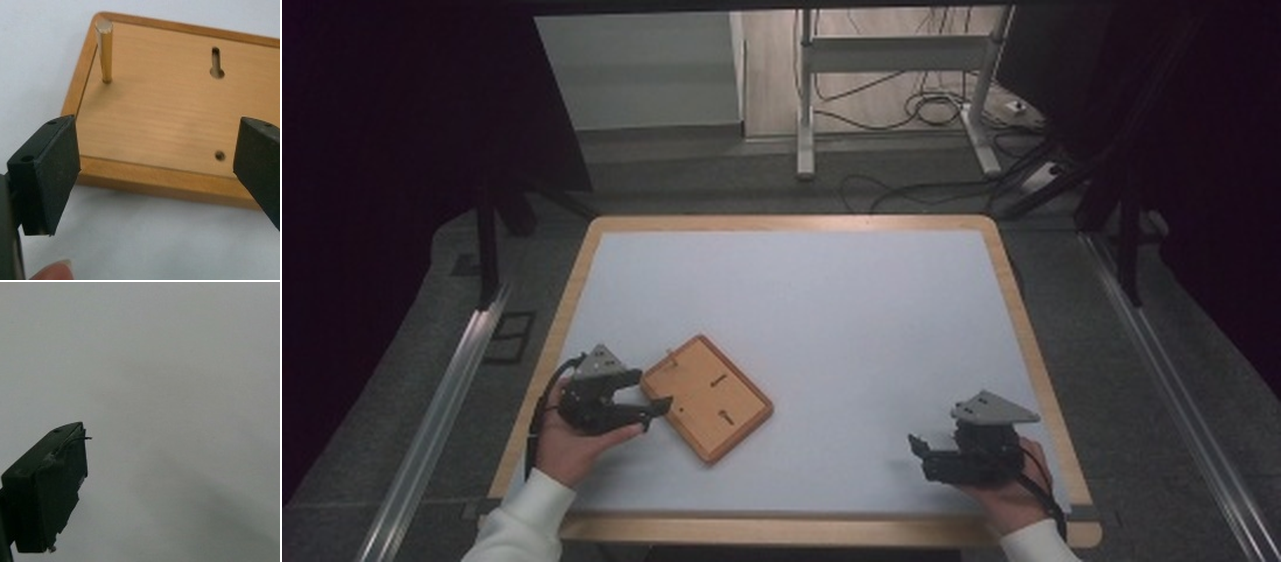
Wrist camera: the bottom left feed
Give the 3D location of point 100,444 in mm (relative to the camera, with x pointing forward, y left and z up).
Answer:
(146, 22, -13)

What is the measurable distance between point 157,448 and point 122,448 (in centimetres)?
2.0

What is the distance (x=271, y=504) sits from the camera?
123mm

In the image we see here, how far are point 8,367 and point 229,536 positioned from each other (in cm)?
17.4

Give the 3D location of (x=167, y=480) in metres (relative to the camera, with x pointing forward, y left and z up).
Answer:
(0.133, -0.015, -0.031)

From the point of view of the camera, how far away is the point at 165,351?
0.598ft

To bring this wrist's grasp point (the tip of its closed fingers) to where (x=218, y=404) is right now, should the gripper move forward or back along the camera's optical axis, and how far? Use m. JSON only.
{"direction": "forward", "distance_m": 0.046}

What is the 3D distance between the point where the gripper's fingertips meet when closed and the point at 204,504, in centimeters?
3.9

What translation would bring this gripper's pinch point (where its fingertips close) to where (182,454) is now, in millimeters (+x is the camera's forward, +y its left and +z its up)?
(29, -5, -9)

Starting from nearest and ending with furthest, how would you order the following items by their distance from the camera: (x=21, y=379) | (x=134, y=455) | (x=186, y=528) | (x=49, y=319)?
1. (x=186, y=528)
2. (x=134, y=455)
3. (x=21, y=379)
4. (x=49, y=319)

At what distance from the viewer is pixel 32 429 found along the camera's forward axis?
0.154 meters

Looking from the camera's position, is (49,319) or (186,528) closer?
(186,528)

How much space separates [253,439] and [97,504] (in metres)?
0.094

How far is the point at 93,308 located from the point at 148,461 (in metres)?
0.141

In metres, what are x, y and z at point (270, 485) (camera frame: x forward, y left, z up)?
(0.128, -0.069, -0.034)

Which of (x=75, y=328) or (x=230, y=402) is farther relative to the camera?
(x=75, y=328)

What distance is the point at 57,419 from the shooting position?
0.517ft

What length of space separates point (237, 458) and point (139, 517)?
62 mm

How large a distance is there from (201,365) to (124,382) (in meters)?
0.055

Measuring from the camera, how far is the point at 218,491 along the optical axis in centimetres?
12.8

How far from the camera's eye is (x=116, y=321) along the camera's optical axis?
0.658ft

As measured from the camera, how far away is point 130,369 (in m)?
0.175

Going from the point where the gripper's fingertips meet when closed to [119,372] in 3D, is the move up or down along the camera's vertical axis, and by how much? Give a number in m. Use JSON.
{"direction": "up", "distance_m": 0.042}

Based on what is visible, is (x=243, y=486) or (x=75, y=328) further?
(x=75, y=328)

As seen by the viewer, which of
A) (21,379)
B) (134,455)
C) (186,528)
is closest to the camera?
(186,528)

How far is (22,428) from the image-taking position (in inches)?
6.08

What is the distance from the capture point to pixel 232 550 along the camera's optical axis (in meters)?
0.114
